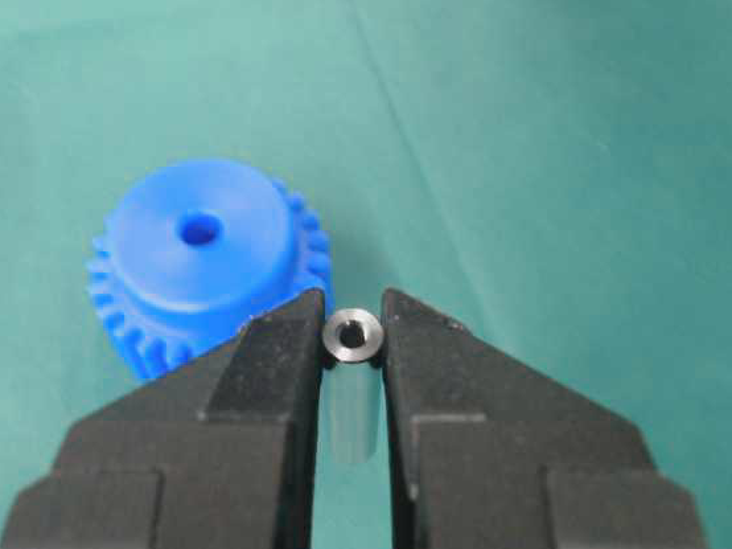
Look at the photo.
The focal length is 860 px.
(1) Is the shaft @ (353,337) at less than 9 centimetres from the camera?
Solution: No.
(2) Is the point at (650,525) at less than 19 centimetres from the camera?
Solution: Yes.
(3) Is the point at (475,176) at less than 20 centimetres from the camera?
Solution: No.
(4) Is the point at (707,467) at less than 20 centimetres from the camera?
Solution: No.
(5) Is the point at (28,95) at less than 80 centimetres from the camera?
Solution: Yes.
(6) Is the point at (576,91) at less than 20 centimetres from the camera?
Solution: No.
